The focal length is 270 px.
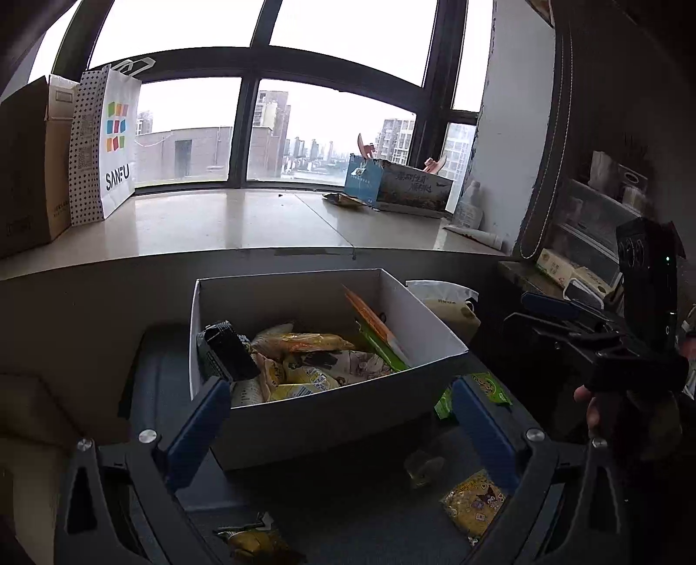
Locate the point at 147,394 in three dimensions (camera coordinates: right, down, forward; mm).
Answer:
(-262, 125, 272)

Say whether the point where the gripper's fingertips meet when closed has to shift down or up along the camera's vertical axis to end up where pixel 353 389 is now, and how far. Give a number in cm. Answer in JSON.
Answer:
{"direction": "down", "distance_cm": 4.0}

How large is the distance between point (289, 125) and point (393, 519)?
1044 mm

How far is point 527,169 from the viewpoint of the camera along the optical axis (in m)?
0.587

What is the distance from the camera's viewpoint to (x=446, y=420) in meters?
0.334

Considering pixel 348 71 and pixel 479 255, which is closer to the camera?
pixel 479 255

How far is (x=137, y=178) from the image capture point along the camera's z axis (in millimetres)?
642

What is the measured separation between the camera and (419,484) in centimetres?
24.5

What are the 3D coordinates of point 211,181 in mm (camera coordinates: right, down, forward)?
(-451, -408, 768)

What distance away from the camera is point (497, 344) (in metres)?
0.980

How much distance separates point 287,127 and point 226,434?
933 millimetres

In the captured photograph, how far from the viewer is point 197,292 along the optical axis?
0.302 metres

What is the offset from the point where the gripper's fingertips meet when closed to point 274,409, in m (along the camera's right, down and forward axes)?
(-0.053, 0.049, 0.060)

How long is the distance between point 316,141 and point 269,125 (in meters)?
0.185

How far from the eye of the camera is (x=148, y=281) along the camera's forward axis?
1.112 ft

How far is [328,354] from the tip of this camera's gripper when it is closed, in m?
0.193

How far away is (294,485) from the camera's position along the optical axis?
0.755ft

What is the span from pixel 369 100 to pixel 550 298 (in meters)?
0.983

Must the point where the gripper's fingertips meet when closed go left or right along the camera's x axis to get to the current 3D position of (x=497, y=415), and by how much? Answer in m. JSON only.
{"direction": "right", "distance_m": 0.054}

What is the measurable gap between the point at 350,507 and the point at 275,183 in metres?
0.944

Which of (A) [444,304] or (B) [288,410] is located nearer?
(B) [288,410]

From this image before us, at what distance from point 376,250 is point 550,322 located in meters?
0.386

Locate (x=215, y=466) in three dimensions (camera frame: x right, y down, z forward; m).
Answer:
(-0.138, 0.178, 0.225)

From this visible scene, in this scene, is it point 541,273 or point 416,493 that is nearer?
point 416,493

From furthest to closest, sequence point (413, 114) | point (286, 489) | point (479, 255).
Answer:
point (413, 114) → point (479, 255) → point (286, 489)

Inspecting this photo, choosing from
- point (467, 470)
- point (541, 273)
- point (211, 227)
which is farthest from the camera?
point (541, 273)

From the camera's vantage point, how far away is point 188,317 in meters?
0.402
